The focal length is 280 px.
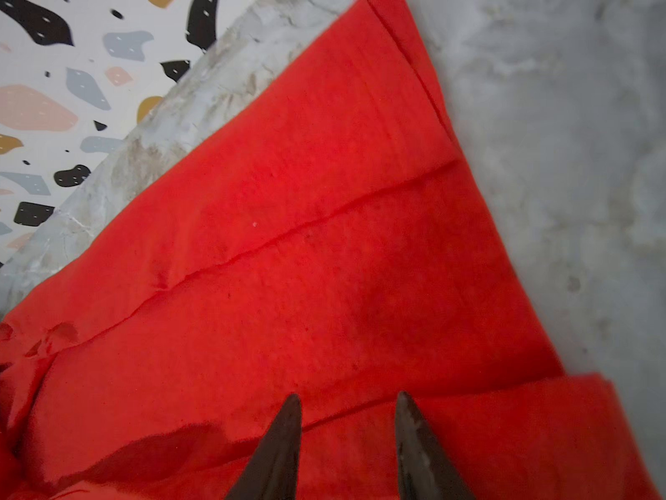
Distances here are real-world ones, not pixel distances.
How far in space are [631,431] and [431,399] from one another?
56mm

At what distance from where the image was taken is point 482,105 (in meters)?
0.114

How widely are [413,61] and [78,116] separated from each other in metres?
0.335

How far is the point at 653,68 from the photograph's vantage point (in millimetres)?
86

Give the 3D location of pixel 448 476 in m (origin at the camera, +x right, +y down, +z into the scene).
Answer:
(0.026, 0.046, 0.061)

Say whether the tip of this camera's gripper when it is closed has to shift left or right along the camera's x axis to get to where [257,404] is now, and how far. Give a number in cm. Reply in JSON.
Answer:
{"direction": "left", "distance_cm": 4.1}

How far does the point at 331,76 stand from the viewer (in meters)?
0.143

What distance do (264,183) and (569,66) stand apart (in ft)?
0.472

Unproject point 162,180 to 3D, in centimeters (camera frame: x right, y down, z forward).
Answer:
(-12.2, -4.7, 20.8)

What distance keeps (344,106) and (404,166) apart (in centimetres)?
4.5

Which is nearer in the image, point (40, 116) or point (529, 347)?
point (529, 347)

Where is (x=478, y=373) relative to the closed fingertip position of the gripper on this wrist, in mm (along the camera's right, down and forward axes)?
(48, -8, 3)

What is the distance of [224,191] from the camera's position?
17.3cm

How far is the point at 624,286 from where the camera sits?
0.269 ft

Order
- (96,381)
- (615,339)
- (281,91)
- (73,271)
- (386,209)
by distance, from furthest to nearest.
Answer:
(73,271)
(96,381)
(281,91)
(386,209)
(615,339)

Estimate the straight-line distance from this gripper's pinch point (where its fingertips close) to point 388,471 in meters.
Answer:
0.031

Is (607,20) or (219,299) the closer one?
(607,20)

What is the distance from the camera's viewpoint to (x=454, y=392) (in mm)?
101

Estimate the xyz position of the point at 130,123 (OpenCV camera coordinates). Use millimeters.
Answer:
(-214, -126, 308)

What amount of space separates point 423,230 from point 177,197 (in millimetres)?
168

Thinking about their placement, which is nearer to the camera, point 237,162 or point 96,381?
point 237,162

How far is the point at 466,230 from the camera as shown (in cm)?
10.8

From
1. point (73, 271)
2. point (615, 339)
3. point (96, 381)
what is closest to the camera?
point (615, 339)

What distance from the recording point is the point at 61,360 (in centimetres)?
26.5

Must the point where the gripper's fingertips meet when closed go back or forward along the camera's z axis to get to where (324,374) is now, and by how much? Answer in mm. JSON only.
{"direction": "forward", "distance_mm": 33}

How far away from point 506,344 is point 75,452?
1.005ft

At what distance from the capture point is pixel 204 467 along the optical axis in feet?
0.507
